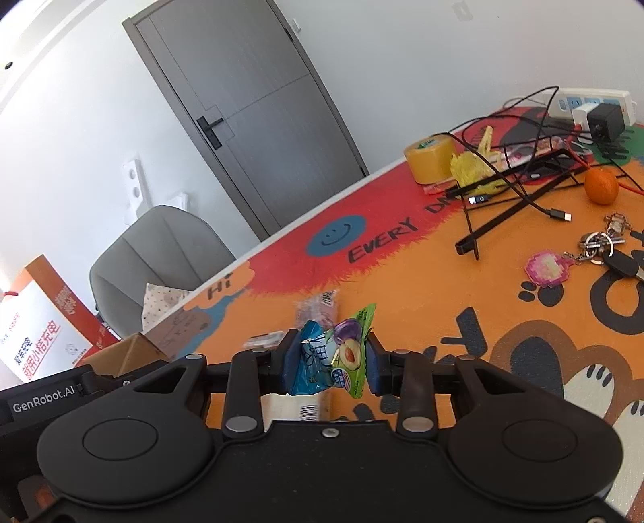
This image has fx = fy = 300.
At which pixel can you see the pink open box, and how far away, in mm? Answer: I can't see the pink open box here.
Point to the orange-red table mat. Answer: (403,258)
